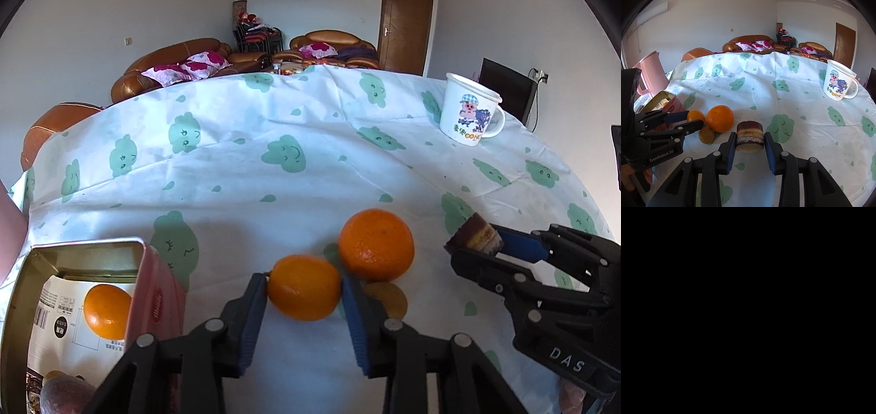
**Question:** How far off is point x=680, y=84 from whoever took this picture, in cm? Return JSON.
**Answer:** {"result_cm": 31.3}

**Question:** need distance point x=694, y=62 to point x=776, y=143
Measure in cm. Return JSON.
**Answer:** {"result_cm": 48.1}

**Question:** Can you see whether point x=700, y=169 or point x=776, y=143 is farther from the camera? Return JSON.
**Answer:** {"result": "point x=776, y=143"}

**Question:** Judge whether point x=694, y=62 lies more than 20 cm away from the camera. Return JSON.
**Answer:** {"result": true}

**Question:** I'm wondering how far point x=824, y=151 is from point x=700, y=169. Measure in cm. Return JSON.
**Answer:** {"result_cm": 17.0}

